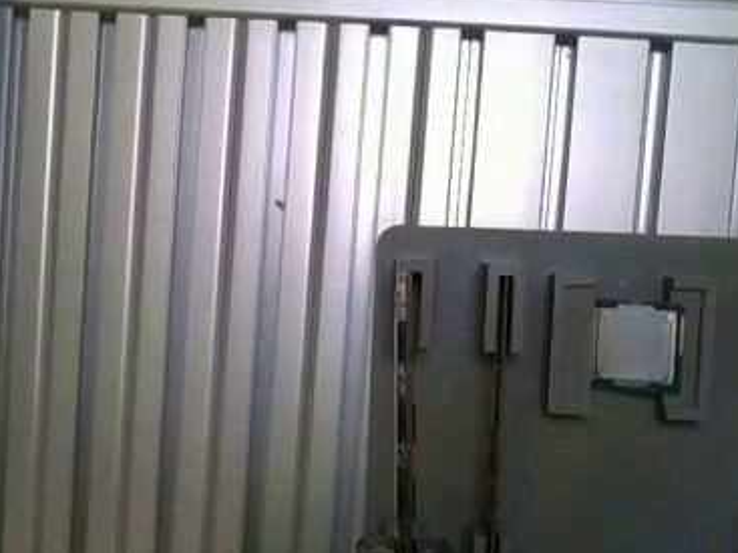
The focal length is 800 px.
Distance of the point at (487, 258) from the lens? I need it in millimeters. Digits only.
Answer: 334
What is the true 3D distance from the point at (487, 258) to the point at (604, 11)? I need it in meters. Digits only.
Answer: 0.116
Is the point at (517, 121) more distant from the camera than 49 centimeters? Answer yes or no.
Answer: no
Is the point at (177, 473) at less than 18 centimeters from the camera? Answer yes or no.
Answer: no
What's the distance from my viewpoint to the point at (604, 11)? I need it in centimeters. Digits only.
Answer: 34.2
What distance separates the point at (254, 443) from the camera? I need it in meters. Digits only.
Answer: 0.346
